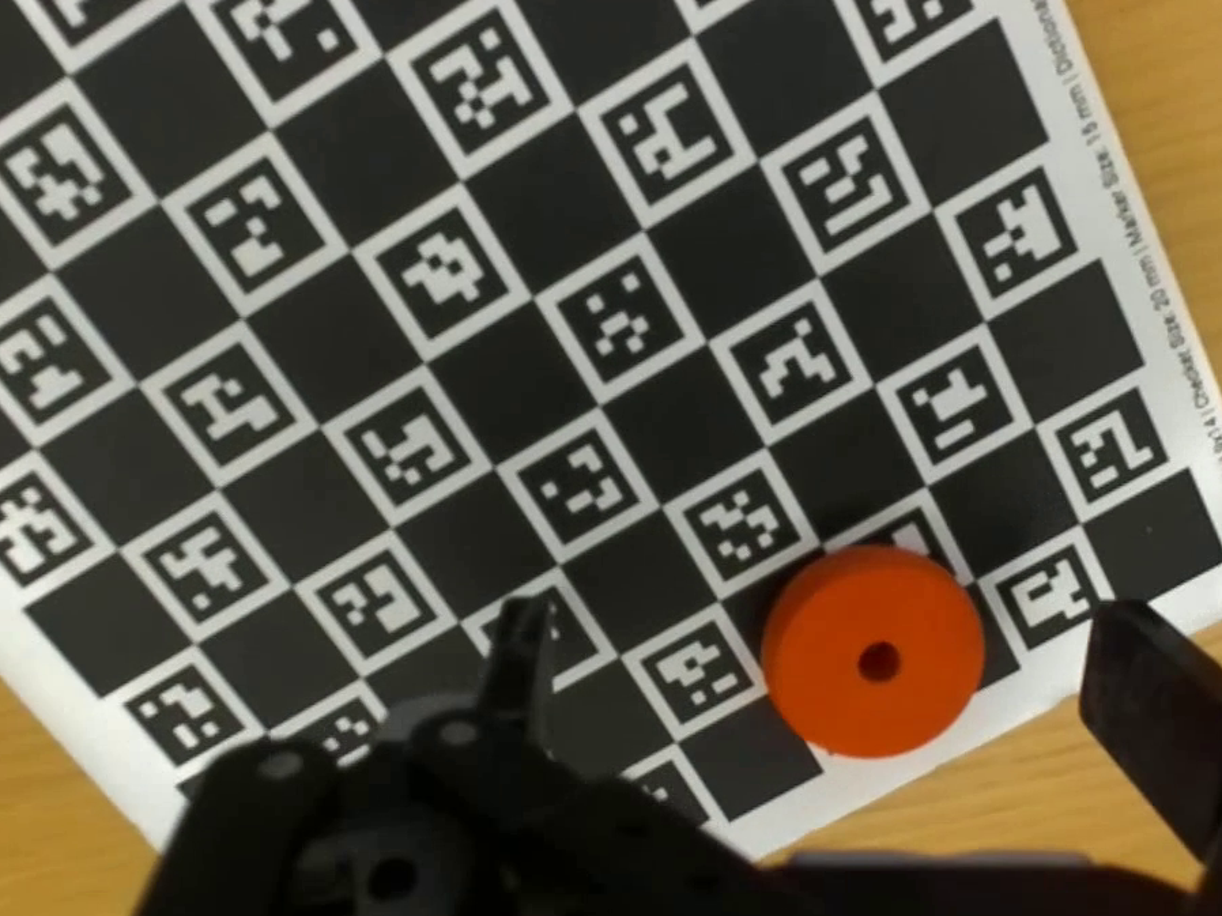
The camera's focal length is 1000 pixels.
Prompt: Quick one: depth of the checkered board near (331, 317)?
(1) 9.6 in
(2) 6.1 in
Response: (2)

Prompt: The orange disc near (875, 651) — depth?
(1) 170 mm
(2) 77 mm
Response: (1)

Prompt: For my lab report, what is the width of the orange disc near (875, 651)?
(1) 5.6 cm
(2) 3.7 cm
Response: (2)

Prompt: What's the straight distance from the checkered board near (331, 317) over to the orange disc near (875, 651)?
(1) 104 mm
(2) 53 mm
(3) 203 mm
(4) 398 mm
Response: (1)

